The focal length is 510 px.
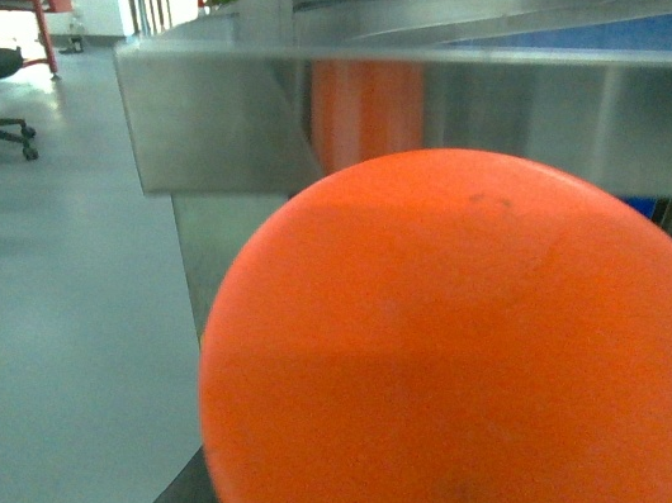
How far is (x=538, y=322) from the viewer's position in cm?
6.4

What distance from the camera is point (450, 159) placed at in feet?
0.269

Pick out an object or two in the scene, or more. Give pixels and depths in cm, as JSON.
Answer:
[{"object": "orange disc", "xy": [478, 369], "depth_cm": 6.1}]

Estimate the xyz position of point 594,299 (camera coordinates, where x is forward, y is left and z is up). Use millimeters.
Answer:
(64, -33, -6)

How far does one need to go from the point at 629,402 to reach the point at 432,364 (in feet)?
0.077

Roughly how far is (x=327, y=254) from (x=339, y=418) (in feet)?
0.073

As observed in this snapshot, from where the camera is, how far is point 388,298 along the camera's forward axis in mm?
66

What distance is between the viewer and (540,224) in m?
0.070

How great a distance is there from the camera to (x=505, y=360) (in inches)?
2.41

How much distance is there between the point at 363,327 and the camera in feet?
0.213

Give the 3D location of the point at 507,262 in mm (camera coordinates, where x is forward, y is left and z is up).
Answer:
(67, -23, -2)

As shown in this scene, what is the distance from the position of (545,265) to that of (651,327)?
0.015m

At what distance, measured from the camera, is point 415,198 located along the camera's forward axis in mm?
75

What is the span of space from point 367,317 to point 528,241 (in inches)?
0.96

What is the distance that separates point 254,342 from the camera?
66 millimetres
